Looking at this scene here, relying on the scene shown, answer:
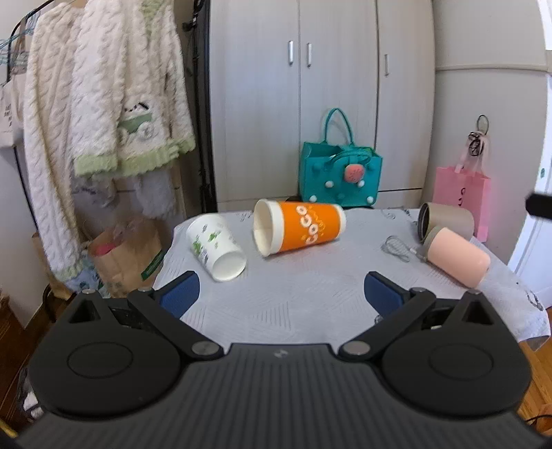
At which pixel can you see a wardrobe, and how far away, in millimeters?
[311, 86], 927 millimeters

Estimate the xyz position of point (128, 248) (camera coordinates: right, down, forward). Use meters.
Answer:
(-0.580, 0.135, 0.856)

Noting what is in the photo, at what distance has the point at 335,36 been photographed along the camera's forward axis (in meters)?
0.847

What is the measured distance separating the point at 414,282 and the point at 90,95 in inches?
29.02

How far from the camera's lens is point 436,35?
89.4 centimetres

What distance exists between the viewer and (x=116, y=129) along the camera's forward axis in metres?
0.515

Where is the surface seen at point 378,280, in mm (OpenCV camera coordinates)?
(50, 34, 121)

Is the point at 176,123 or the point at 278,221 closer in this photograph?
the point at 278,221

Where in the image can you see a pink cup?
(457,257)

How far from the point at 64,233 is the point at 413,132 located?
1.486m

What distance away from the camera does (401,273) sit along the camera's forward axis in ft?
1.161

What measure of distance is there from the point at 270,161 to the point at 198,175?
0.460 meters

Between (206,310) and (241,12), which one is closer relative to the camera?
(206,310)

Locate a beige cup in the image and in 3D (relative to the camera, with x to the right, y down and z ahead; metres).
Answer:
[447, 219], at (0.298, 0.012, 0.389)

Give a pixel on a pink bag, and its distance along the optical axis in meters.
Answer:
[462, 197], 0.881 meters

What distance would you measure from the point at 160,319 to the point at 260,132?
0.966m

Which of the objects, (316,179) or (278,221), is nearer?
(278,221)

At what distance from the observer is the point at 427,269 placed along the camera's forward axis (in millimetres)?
360

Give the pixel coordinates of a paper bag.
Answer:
(128, 256)

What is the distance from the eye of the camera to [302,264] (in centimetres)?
38.1

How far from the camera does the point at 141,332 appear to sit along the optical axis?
60mm

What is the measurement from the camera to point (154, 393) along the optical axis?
40 mm

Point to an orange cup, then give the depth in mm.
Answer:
(300, 228), 374 mm
